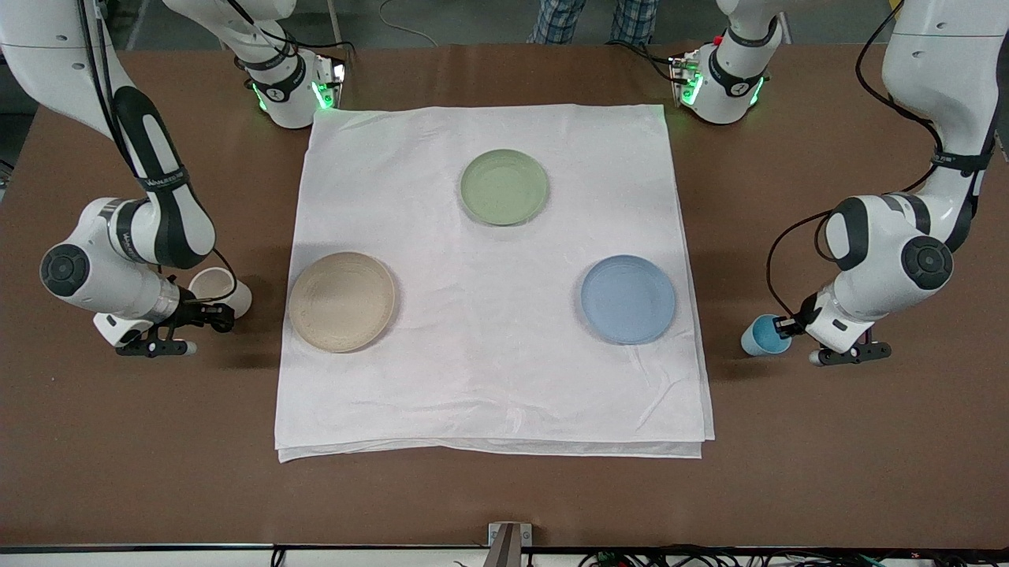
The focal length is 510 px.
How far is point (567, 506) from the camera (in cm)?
97.8
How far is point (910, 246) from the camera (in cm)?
67.1
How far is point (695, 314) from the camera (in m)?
1.109
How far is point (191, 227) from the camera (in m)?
0.752
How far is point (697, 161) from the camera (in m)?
1.240
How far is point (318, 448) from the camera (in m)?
1.003
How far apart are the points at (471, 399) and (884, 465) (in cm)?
81.7
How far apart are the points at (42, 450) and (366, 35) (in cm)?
210.2
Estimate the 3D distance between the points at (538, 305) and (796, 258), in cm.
59.6
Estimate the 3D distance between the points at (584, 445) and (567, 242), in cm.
44.5
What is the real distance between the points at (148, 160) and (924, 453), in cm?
143.1
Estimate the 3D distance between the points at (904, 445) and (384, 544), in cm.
103.3
